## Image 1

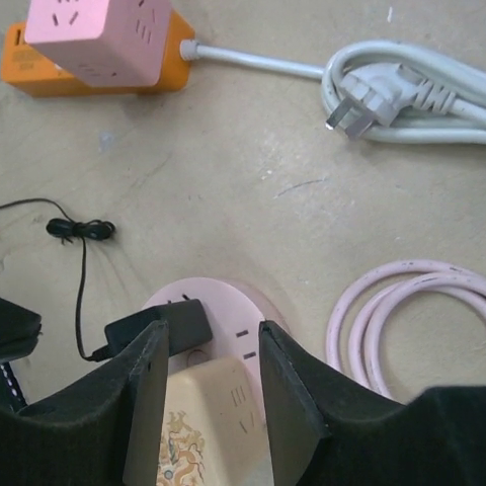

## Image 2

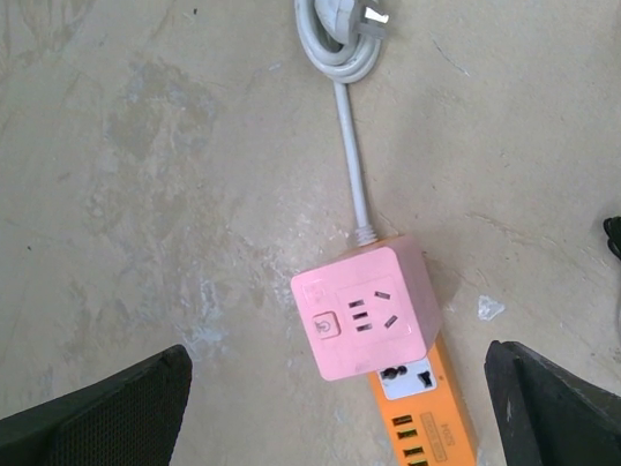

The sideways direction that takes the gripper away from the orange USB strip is left.
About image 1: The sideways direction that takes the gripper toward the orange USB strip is left.
